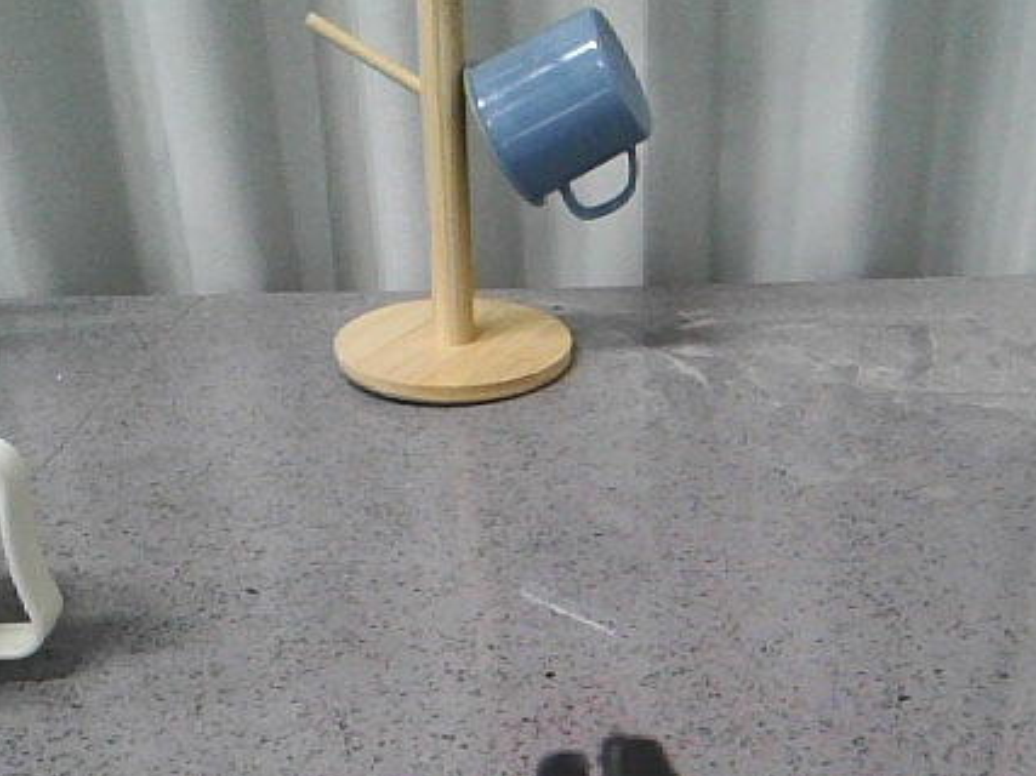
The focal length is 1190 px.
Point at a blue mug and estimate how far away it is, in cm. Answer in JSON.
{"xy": [564, 110], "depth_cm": 54.0}
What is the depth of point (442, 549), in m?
0.468
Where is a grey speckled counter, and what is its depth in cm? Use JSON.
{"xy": [915, 638], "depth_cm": 40.9}
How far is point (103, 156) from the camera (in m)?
0.738
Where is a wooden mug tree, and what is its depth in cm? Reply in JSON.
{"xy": [450, 224], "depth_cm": 59.9}
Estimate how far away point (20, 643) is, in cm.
39.2
